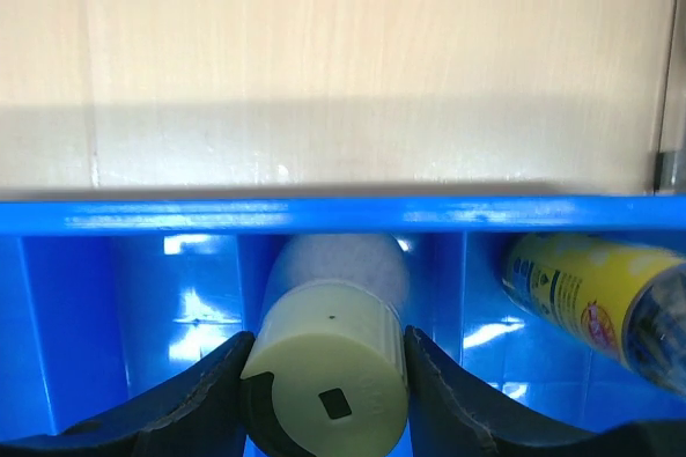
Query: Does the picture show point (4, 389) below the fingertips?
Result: yes
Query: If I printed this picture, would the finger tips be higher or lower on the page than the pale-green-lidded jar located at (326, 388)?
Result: higher
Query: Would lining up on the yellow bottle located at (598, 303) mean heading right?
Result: yes
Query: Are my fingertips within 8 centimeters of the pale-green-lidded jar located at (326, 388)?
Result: yes
